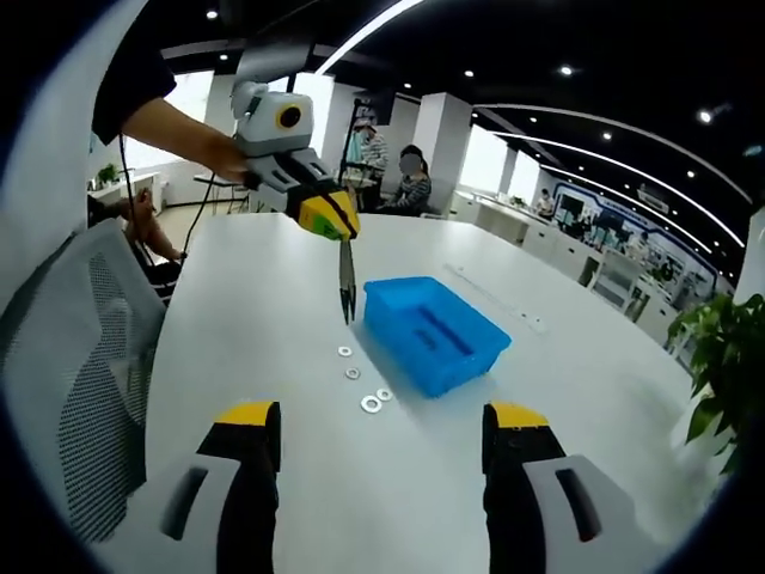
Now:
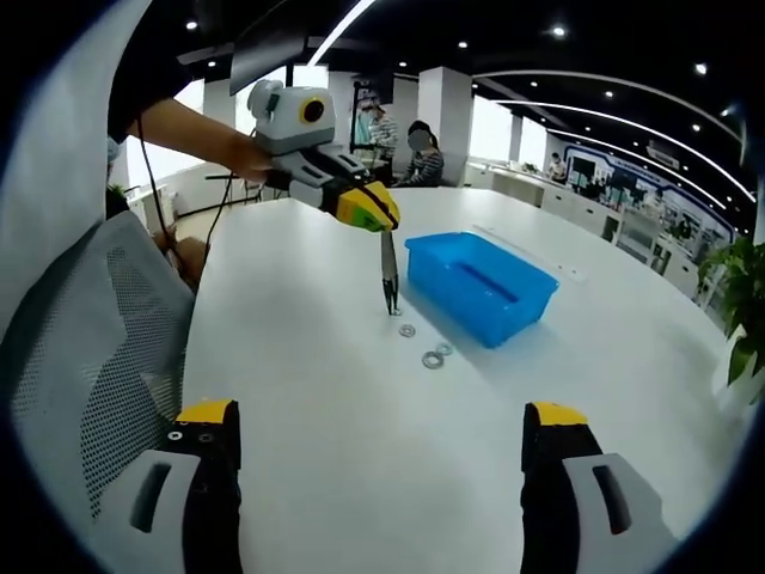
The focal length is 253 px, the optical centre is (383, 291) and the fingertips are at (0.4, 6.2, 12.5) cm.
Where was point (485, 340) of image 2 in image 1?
[427, 390]
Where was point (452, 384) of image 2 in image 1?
[388, 431]
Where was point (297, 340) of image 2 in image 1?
[254, 366]
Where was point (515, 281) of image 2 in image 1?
[470, 332]
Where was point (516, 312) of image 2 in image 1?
[459, 368]
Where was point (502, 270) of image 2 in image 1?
[459, 320]
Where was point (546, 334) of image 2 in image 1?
[494, 386]
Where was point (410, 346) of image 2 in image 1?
[353, 388]
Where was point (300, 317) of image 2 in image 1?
[260, 339]
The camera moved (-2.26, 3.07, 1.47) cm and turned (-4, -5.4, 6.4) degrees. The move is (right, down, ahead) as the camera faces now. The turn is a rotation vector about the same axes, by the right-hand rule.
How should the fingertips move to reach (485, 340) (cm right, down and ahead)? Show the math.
Same point in image 1: (427, 390)
Lens distortion: too large to triangulate
Estimated depth ≈ 23.1 cm
Right of the camera ≈ 10.0 cm
Down from the camera ≈ 4.7 cm
Offset = (right, down, depth) - fingertips = (10.0, 4.7, 23.1) - (0.4, 6.2, 12.5) = (9.6, -1.5, 10.6) cm
If I closed now, would that point be between the fingertips? no
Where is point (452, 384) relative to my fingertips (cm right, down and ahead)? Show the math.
Same point in image 1: (388, 431)
Lens distortion: too large to triangulate
Estimated depth ≈ 19.5 cm
Right of the camera ≈ 5.7 cm
Down from the camera ≈ 7.7 cm
Offset = (right, down, depth) - fingertips = (5.7, 7.7, 19.5) - (0.4, 6.2, 12.5) = (5.3, 1.5, 7.0) cm
If I closed now, would that point be between the fingertips? no
